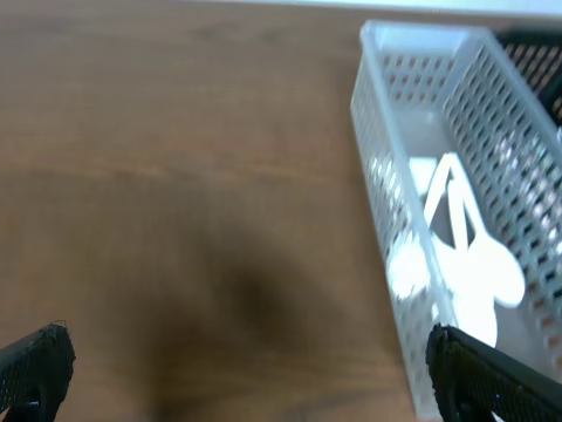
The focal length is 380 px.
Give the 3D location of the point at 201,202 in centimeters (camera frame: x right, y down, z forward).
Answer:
(-7.1, -0.8, 33.5)

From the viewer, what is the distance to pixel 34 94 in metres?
0.391

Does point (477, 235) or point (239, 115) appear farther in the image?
point (239, 115)

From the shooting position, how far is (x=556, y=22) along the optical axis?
0.612 meters

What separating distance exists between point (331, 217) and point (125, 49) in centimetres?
33.2

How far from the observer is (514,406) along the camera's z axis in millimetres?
70

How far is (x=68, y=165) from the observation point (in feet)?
1.114

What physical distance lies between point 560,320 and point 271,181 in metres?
0.247

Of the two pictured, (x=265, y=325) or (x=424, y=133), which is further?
(x=424, y=133)

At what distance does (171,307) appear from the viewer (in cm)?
27.7

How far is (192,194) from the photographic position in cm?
34.0

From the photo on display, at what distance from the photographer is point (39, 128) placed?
36.2 centimetres

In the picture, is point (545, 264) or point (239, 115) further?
point (239, 115)

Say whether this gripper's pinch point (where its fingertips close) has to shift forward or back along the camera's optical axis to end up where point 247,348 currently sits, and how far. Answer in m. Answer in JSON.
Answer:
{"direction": "forward", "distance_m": 0.173}

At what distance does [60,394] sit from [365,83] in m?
0.361

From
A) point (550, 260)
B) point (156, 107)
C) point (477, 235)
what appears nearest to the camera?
point (550, 260)

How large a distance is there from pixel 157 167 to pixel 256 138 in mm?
105

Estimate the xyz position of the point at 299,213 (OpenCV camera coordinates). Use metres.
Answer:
(0.015, 0.003, 0.343)

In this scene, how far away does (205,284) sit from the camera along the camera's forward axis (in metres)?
0.291

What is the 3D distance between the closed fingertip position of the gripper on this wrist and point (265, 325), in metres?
0.191

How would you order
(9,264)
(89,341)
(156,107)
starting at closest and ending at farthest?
1. (89,341)
2. (9,264)
3. (156,107)

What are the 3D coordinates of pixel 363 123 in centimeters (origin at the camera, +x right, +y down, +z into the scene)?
(8.1, -8.7, 38.6)

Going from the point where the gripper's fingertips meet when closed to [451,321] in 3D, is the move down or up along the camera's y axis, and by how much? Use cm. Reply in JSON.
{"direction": "down", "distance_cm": 2.5}

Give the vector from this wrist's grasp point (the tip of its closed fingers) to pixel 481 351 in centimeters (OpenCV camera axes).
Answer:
(5.0, -0.5, -1.4)

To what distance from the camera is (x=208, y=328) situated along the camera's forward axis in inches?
10.69

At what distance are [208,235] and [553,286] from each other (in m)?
0.263

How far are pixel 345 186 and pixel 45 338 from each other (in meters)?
0.312
